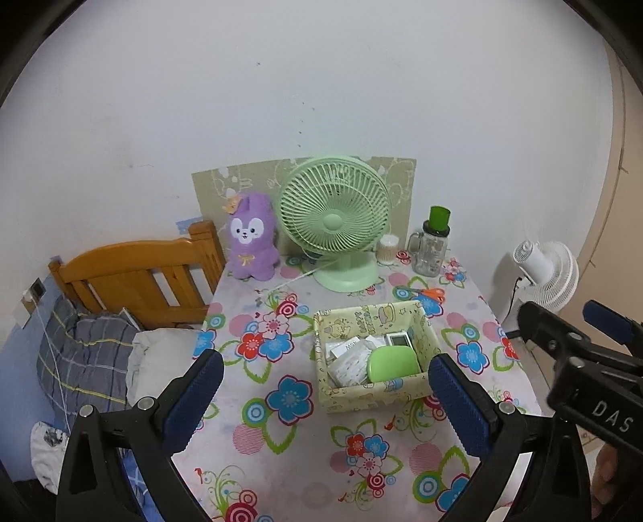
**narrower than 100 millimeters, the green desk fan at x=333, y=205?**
no

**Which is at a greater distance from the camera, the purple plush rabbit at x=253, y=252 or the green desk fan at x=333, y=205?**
purple plush rabbit

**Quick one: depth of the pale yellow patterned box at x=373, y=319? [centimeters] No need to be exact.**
44

